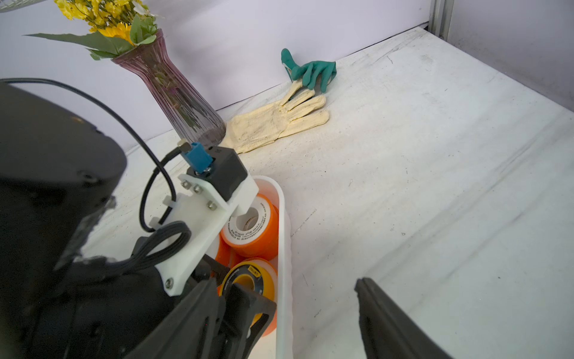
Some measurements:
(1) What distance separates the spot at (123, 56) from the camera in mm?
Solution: 317 millimetres
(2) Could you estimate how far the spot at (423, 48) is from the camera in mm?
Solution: 420 millimetres
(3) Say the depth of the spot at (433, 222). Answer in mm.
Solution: 226 millimetres
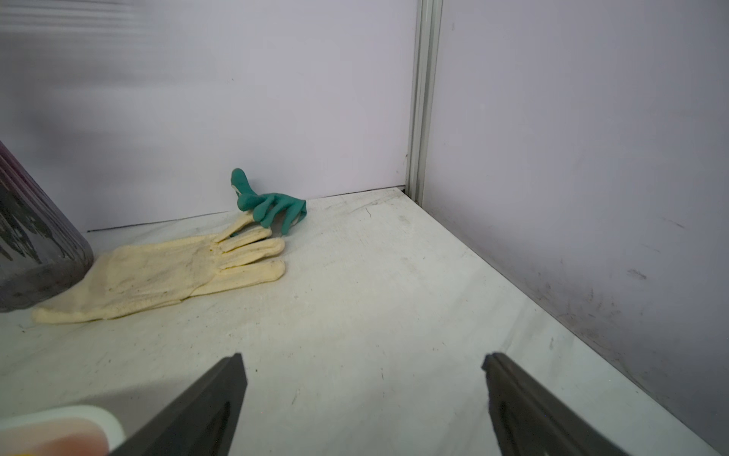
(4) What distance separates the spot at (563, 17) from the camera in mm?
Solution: 267 millimetres
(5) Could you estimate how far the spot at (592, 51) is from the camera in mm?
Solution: 248 millimetres
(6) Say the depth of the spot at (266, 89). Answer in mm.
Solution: 418 millimetres
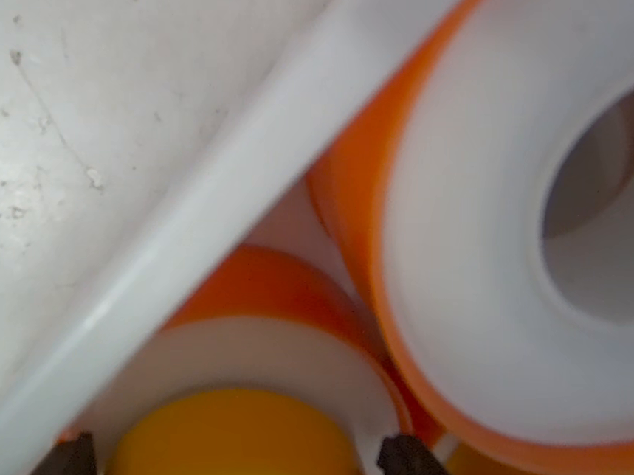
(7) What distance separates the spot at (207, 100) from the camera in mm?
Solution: 100 millimetres
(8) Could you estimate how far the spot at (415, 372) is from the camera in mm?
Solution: 67 millimetres
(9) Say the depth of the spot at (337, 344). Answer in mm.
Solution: 96 millimetres
